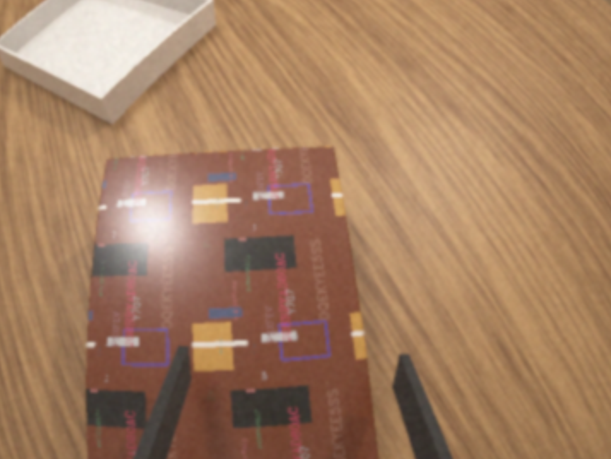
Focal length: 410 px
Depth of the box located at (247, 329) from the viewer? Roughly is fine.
15 centimeters.
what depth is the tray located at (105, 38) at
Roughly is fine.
28 centimeters.
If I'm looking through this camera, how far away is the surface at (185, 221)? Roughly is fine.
16 centimeters.
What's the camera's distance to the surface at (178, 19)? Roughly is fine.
29 centimeters.
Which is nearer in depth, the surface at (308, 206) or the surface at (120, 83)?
The surface at (308, 206).
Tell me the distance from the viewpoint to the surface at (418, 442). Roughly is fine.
10 centimeters.
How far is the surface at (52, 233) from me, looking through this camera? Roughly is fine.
21 centimeters.
